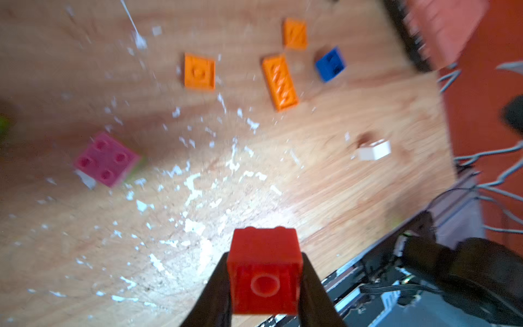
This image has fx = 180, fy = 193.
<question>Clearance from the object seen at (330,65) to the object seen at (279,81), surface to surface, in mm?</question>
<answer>About 50 mm</answer>
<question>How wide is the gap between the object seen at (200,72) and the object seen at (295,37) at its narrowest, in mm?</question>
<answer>About 105 mm</answer>
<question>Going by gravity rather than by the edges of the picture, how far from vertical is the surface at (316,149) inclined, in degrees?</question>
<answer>About 90 degrees</answer>
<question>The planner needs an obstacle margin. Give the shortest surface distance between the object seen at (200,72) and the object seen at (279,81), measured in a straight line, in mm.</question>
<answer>About 61 mm</answer>
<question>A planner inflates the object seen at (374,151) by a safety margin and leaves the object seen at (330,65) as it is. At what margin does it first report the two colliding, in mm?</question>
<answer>About 112 mm</answer>
